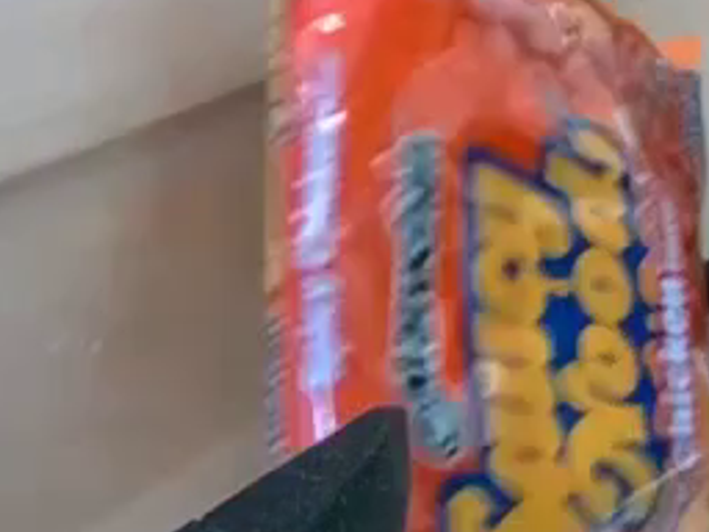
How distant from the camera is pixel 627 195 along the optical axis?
0.162 m

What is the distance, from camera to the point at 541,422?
0.450ft

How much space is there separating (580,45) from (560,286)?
0.050 meters

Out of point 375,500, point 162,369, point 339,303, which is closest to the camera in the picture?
point 375,500

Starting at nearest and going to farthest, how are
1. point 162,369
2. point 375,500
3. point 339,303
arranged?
point 375,500 → point 339,303 → point 162,369

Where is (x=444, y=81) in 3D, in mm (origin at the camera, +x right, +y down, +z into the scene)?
(15, -29, 143)

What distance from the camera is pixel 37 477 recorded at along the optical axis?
0.137 metres

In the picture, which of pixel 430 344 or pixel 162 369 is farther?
pixel 162 369

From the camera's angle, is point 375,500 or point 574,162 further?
point 574,162

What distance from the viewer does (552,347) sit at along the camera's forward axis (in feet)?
0.468

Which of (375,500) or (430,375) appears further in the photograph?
(430,375)

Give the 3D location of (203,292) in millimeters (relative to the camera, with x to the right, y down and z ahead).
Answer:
(-24, 4, 157)

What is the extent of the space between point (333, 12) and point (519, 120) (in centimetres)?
3.5

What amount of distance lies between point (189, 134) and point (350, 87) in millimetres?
39

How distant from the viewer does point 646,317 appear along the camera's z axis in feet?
0.517

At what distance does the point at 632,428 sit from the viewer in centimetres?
14.8

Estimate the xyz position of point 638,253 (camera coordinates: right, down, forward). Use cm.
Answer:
(5.3, -0.2, 16.1)

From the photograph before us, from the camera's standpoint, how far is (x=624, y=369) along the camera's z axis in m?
0.151

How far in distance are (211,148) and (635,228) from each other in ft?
0.254

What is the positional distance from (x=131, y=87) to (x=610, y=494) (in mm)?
103

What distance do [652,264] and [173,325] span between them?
85 mm

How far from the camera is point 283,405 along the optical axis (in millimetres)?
125

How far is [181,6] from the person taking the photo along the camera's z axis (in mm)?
166
